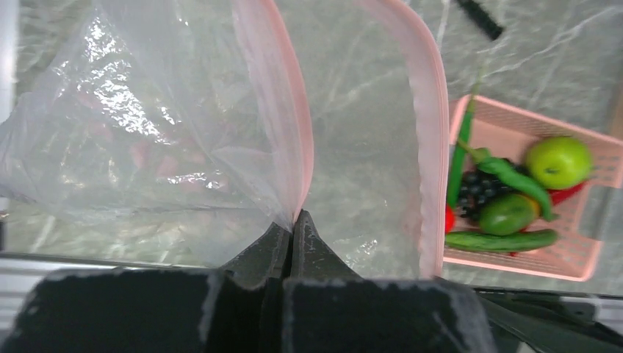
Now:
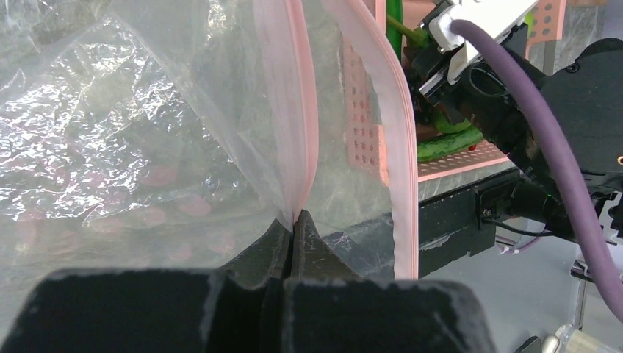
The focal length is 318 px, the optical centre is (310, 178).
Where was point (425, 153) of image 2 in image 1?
[463, 242]
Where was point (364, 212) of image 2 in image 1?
[399, 273]
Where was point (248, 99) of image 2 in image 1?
[342, 156]
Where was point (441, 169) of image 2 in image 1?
[477, 260]
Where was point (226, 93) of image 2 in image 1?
[328, 148]
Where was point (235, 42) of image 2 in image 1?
[347, 116]
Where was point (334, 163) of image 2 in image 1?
[388, 224]
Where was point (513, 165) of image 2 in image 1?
[555, 290]
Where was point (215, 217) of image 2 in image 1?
hidden
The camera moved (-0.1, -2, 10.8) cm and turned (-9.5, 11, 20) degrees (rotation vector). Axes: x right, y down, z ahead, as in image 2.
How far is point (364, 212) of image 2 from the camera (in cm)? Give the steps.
In image 1: (399, 273)
Lens distortion: small
With the camera's turn undone = (399, 273) rotated by (9.5, -11, -20) degrees = (352, 193)
Disparity in y = 193 - 212 = -19 px
Pixels from centre = 193 - 178 = 15 px
Depth = (focal length * move down - pixels from centre * move ahead) / disparity = (318 * (-2) - 15 * 10.8) / (-19) = (-636 - 162) / (-19) = -798 / (-19) = 42.0 cm
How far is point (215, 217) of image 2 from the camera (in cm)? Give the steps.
In image 1: hidden, so can't triangulate
Estimated depth ≈ 33.5 cm
